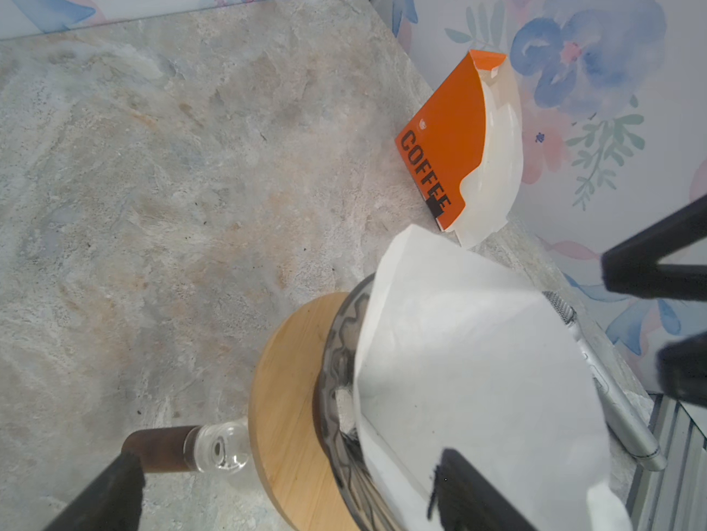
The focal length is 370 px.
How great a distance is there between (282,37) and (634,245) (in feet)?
1.402

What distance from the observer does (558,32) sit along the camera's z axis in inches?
19.66

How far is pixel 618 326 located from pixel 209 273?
604 millimetres

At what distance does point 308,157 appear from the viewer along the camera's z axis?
395 millimetres

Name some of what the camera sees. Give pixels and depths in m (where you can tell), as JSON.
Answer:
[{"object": "white paper coffee filter", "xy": [471, 353]}, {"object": "brown handle", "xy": [161, 445], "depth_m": 0.180}]

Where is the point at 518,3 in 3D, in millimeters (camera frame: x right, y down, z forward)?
(205, -314, 508)

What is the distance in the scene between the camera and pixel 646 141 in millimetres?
501

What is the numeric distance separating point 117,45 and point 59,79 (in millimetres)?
67

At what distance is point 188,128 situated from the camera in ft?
1.069

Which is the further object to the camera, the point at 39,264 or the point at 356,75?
the point at 356,75

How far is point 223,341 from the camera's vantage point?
0.928 ft

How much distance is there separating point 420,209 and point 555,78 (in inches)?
9.77

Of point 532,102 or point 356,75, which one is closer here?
point 356,75

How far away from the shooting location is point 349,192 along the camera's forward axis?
0.411 meters

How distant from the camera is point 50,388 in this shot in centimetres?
21.0

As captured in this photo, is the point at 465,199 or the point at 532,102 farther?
the point at 532,102

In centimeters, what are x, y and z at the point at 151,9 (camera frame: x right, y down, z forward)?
(-21.6, -25.6, 35.4)

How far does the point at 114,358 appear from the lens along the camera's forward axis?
0.775ft
